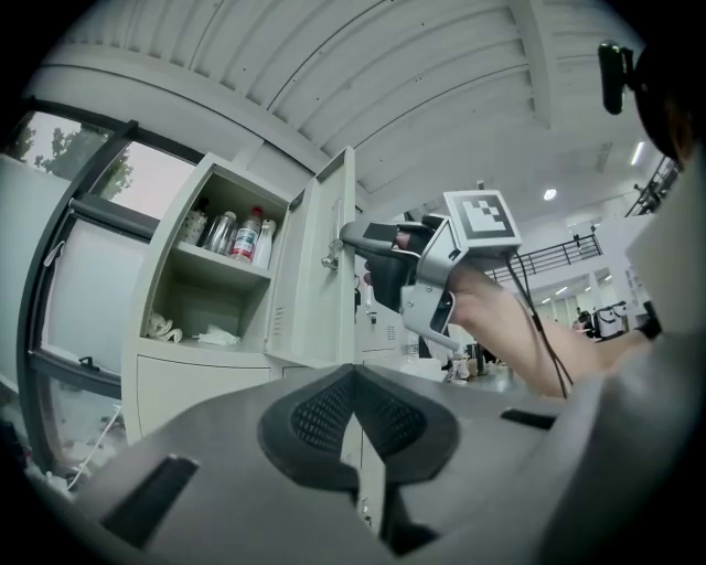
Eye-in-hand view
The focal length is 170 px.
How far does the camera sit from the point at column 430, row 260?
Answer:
~13.6 centimeters.
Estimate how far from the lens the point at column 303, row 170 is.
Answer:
~120.5 centimeters.
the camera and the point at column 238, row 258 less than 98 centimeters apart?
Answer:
Yes.
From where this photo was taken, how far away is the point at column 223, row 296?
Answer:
~59.1 centimeters.
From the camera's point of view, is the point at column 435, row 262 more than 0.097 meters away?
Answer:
Yes.
